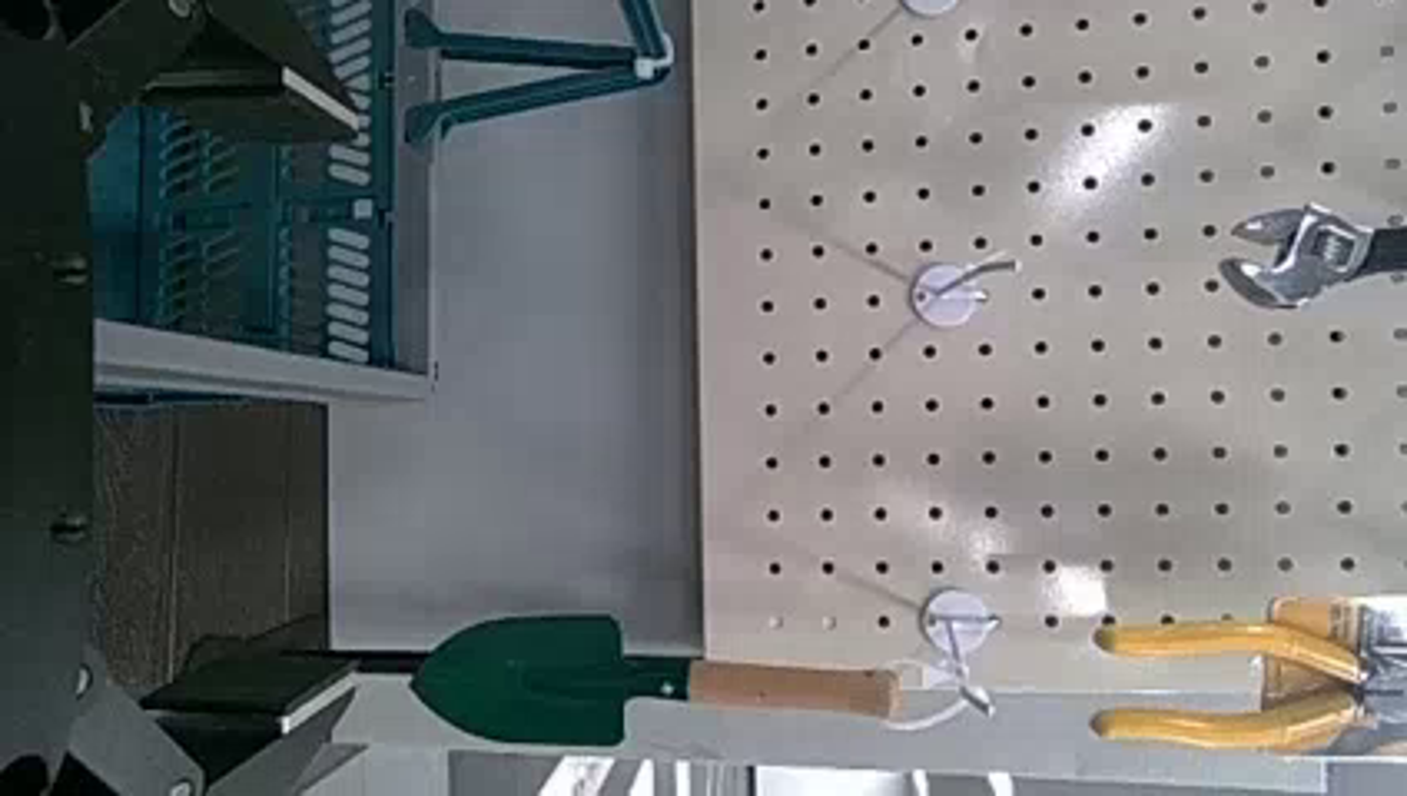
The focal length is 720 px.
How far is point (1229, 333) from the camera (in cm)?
36.7
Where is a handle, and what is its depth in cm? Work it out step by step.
Location: (725, 684)
Edges: (690, 684), (896, 695)
Size in pixels = √((896 − 690)² + (695 − 684)²) = 206 px
Real size ≈ 8.6 cm
Distance = focal length × real size / size in pixels = 720 × 8.6 / 206 = 30.1 cm
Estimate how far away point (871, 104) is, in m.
0.395
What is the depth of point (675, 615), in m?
0.438
